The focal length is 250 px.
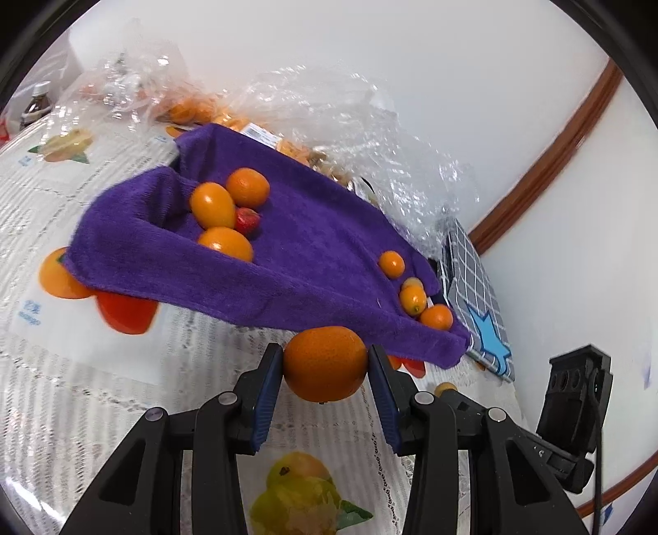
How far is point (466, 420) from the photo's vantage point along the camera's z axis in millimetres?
68

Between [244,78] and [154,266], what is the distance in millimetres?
366

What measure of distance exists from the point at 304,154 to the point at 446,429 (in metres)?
0.375

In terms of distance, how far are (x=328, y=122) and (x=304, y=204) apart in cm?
18.4

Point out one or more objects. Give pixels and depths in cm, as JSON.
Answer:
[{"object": "purple towel", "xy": [321, 255], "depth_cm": 24.5}]

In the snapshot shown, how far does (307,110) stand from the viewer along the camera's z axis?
336 mm

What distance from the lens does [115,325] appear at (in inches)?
3.76

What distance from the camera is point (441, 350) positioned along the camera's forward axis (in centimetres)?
24.4

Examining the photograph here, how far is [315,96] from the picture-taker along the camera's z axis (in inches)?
12.77

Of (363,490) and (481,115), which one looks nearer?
(363,490)

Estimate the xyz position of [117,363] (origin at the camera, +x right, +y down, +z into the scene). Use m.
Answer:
(-0.100, 0.037, 0.086)

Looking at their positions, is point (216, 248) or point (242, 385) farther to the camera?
point (216, 248)

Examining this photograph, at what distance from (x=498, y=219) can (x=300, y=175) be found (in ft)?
2.055

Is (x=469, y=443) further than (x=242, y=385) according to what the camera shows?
No

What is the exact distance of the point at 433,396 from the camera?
0.256 ft

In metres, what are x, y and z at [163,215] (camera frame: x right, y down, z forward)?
(-0.104, -0.045, 0.134)

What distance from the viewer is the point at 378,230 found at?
1.164 feet

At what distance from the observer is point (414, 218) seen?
0.391 metres
